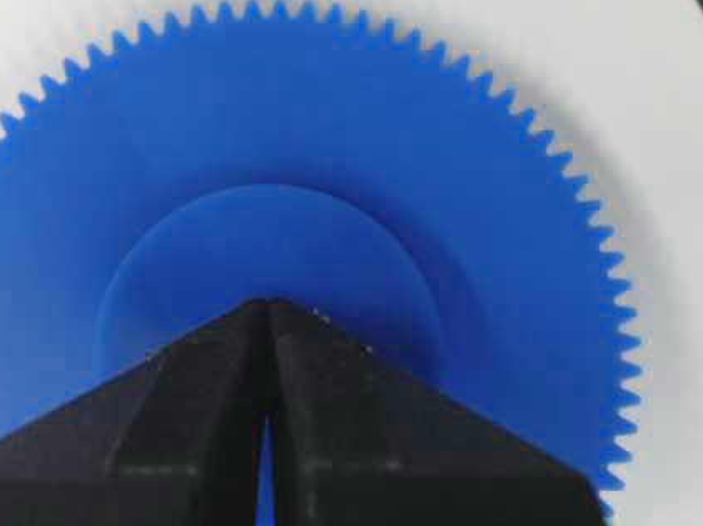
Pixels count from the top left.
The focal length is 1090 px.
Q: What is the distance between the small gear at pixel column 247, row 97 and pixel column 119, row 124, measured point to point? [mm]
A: 21 millimeters.
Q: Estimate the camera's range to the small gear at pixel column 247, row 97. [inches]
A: 6.9 inches.
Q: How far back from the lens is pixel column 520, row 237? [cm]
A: 17.6 centimeters.
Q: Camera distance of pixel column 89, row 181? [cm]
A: 17.4 centimeters.
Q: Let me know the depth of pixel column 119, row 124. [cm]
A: 17.4 centimeters.
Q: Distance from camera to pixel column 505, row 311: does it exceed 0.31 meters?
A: No.
